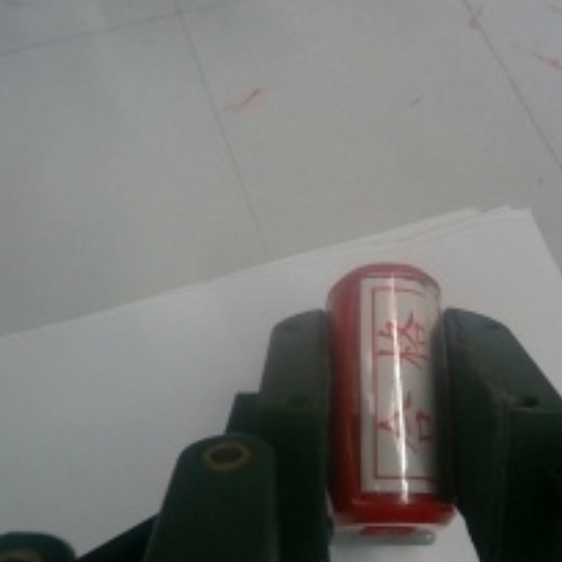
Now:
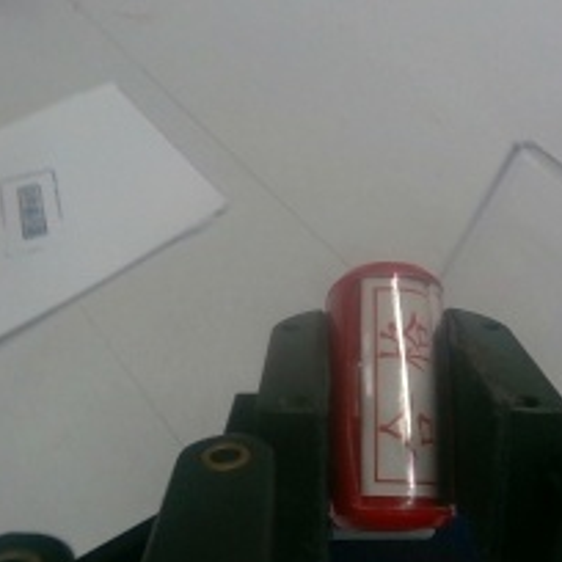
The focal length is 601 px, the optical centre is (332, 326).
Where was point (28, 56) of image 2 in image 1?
[390, 97]
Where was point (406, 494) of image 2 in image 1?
moved
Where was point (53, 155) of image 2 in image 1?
hidden
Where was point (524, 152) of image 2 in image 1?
out of view
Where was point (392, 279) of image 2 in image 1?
moved
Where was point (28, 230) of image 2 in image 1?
hidden
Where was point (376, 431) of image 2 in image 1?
moved
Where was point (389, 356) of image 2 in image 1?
moved
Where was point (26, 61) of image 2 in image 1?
[385, 107]
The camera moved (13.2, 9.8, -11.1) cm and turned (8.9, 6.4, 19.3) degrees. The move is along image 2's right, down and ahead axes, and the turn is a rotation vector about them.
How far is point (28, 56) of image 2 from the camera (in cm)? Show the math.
In image 1: (390, 97)
Lens distortion: small
Without the rotation = (390, 97) rotated by (-8.9, -6.4, -19.3) degrees = (262, 202)
Shift in x = 262 − 28 = 234 px
Pixels from centre = 262 − 332 = -70 px
Depth = (focal length × move right − pixels from centre × move ahead) ÷ shift = (601 × 13.2 − (-70) × (-11.1)) ÷ 234 = (7933.2 − 777) ÷ 234 = 7156.2 ÷ 234 = 30.6 cm
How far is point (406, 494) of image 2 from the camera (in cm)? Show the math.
In image 1: it moved, so can't triangulate
Estimated depth ≈ 8.7 cm
